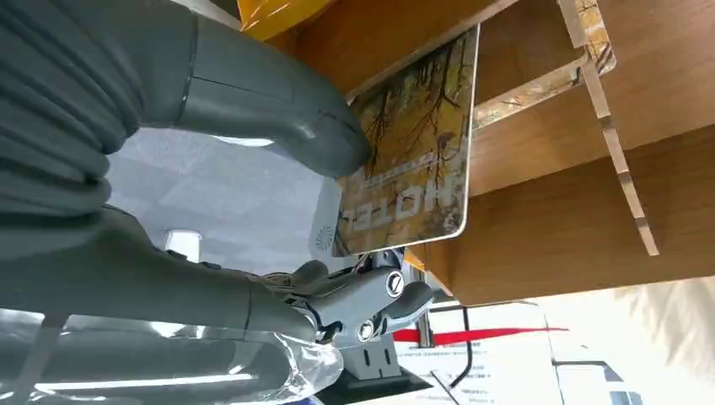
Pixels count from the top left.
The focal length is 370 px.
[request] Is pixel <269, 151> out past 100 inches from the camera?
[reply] no
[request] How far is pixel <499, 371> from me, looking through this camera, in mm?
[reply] Around 4971 millimetres.
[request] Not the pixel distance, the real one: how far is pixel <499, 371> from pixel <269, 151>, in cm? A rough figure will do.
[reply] Best guess: 474 centimetres.
